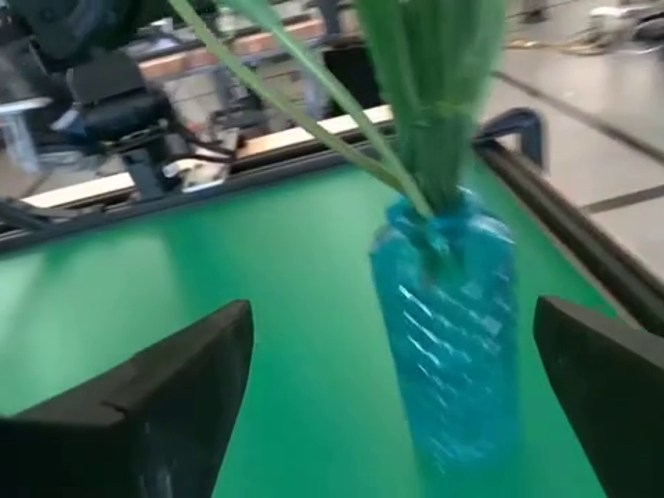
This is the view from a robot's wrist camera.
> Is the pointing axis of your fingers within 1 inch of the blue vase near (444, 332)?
No
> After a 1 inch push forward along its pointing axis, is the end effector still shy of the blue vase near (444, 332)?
Yes
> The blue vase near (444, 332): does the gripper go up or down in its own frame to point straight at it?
Down
